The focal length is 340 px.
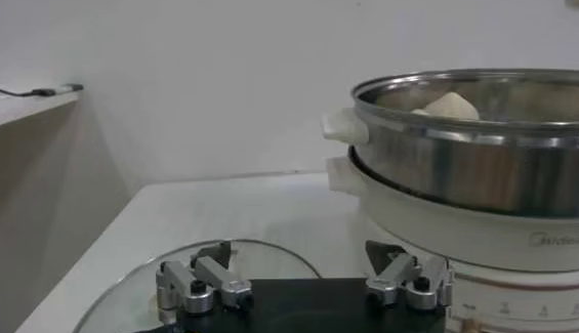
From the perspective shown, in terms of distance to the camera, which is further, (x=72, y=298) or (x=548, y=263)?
(x=72, y=298)

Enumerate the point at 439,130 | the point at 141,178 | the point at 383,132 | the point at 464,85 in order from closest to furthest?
the point at 439,130
the point at 383,132
the point at 464,85
the point at 141,178

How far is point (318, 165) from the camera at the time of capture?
2.362ft

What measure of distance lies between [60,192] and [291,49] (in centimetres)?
58.9

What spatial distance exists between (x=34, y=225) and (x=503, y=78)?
0.964m

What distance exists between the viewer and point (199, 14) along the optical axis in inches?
23.77

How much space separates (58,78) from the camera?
2.102 ft

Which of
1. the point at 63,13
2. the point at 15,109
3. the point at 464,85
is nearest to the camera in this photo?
the point at 464,85

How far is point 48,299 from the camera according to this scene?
415 mm

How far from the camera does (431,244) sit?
0.310m

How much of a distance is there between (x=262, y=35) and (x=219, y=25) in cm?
8.0

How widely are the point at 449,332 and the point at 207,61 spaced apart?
0.566m

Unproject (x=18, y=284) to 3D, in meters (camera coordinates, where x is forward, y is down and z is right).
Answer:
(0.822, 0.296, -0.682)

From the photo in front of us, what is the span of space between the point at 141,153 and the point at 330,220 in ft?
1.393

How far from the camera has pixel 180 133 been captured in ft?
2.257

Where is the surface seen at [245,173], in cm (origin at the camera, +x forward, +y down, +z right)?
(72.4, 1.5, -9.5)

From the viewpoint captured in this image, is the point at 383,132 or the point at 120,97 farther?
the point at 120,97

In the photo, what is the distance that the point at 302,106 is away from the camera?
0.671 m

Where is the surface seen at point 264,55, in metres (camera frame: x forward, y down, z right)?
(0.633, -0.208, -0.047)

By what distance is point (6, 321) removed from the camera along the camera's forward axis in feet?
2.843

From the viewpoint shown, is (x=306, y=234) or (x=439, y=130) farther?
(x=306, y=234)

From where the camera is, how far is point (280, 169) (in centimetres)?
72.3

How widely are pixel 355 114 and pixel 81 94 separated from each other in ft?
1.872
